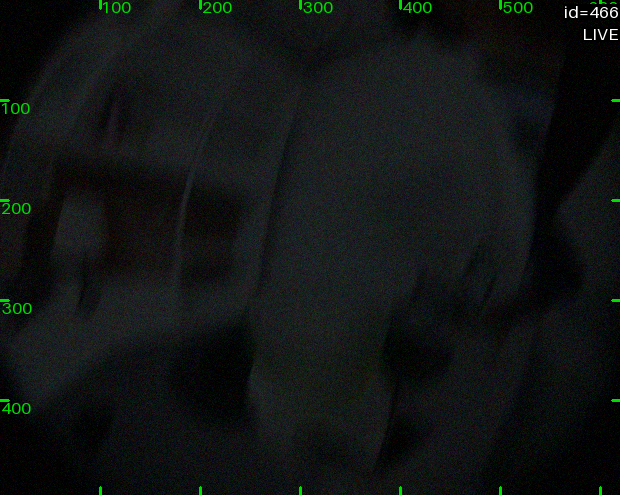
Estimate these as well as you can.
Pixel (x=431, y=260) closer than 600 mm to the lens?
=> Yes.
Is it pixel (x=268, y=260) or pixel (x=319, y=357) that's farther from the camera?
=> Pixel (x=268, y=260).
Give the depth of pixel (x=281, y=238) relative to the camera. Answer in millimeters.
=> 778 mm.
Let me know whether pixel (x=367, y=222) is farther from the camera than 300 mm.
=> Yes.
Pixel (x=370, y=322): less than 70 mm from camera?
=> No.
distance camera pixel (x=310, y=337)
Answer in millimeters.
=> 120 mm.
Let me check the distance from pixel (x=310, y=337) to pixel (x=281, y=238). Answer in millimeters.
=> 689 mm.
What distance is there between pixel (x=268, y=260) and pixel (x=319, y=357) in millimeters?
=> 809 mm.
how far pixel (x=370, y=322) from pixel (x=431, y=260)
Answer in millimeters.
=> 455 mm.
